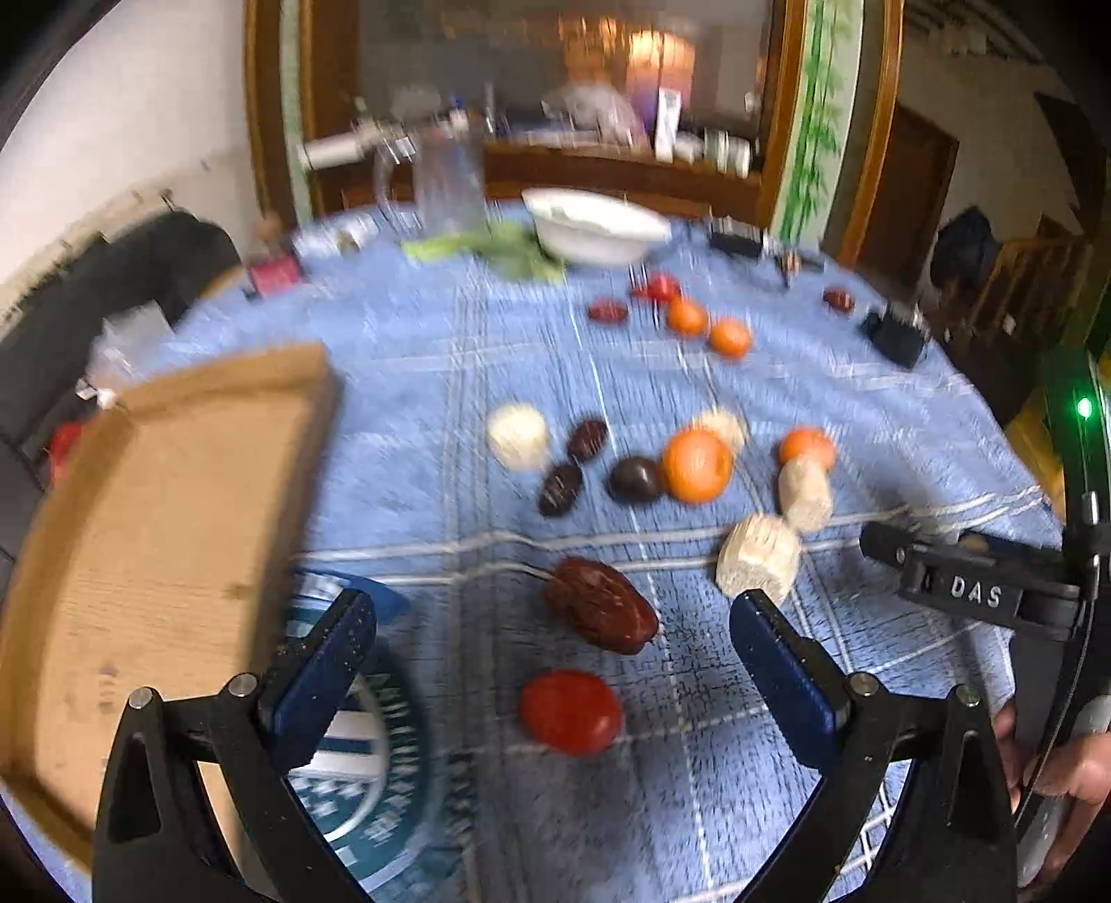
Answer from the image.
<question>can you tell me if the cardboard box near 191,440 is down or up from the small red tomato near 569,710 in the picture?</question>
<answer>Up.</answer>
<question>Seen from the wrist camera, is moving the white bowl near 580,227 toward the cardboard box near 191,440 a move to the right or to the left?</question>
<answer>Left.</answer>
<question>Fingers open to 4.2 centimeters. Is the wrinkled red date near 588,594 too wide for them? (Y/N)</question>
<answer>N.</answer>
<question>State whether the wrinkled red date near 588,594 lies to the right or left of the cardboard box near 191,440 as seen in the image.</question>
<answer>Right.</answer>
